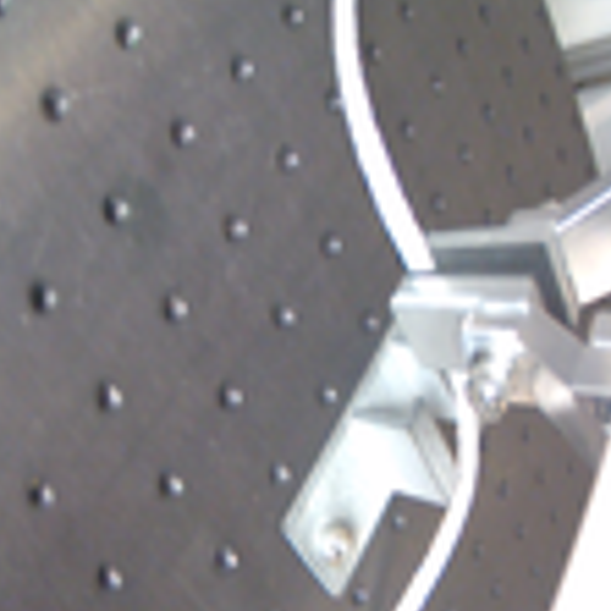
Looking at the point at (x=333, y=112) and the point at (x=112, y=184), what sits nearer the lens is the point at (x=112, y=184).
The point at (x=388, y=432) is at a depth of seventeen centimetres.
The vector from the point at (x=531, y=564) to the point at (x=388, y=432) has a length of fourteen centimetres.
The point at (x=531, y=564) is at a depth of twenty-six centimetres.
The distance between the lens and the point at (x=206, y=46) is fifteen centimetres.
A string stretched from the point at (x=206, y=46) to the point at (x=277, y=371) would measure seven centimetres.
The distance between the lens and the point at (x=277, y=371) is seventeen centimetres.
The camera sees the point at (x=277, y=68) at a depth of seventeen centimetres.
